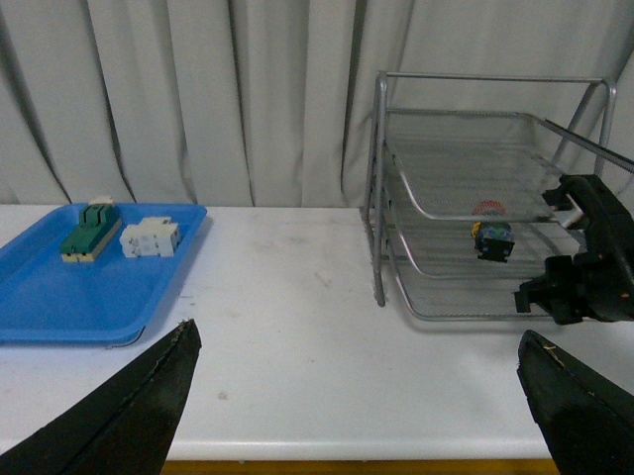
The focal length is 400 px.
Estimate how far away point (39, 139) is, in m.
0.683
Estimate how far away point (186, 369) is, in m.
0.093
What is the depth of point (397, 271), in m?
0.487
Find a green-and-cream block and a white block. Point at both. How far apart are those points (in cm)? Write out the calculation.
Green-and-cream block: at (89, 230), depth: about 60.9 cm
White block: at (149, 238), depth: about 58.5 cm
Offset in the image plane: about 10.4 cm
Depth offset = 60.9 - 58.5 = 2.4 cm
Distance = sqrt(offset in the image plane^2 + depth offset^2) = sqrt(10.4^2 + 2.4^2) = 10.7 cm
